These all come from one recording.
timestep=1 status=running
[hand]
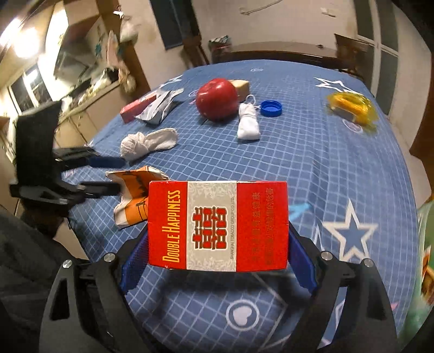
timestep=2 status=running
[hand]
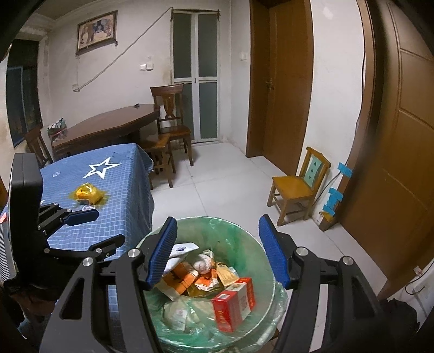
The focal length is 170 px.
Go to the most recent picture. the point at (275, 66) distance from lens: 56.1 in
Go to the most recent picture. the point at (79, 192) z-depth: 12.5 in
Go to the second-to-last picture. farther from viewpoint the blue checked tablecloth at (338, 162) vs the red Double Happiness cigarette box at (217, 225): The blue checked tablecloth
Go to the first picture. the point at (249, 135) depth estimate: 9.1 in
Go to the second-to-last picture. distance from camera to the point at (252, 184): 3.8 in
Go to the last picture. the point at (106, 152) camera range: 22.9 in
